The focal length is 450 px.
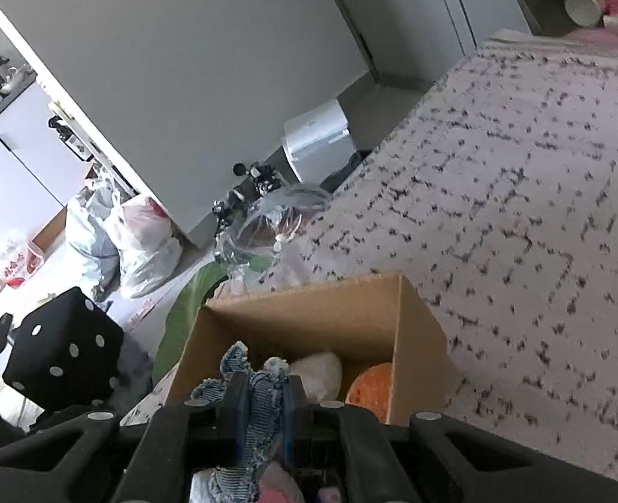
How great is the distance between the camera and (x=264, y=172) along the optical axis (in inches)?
51.37

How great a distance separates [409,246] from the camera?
385 mm

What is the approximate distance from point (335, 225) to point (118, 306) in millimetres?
1188

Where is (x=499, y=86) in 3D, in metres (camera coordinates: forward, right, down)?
(0.463, 0.223, -0.192)

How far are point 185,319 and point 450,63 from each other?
1.13 metres

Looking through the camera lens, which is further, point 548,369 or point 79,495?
point 548,369

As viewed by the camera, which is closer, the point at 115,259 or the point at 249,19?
the point at 249,19

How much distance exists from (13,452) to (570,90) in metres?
0.52

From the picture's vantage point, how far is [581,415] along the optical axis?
22.4cm

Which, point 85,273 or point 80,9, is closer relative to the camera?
point 80,9

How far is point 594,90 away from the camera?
0.38 meters

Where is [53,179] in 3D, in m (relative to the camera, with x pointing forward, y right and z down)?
(2.103, -1.358, -0.405)

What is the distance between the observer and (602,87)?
0.38m

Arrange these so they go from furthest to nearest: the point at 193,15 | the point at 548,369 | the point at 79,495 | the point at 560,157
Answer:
the point at 193,15 → the point at 560,157 → the point at 548,369 → the point at 79,495

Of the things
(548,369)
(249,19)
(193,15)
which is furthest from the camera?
(249,19)

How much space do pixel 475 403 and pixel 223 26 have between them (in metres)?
1.28

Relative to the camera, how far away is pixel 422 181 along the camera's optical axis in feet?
1.40

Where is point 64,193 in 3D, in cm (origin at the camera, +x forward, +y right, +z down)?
(216.2, -131.9, -33.0)

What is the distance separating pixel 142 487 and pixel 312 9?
1576mm

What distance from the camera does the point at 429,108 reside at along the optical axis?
49.9 centimetres

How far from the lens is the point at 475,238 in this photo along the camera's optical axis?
36.0cm

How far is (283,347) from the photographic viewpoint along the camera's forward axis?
0.33 m

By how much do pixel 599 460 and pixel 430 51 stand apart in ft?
4.50
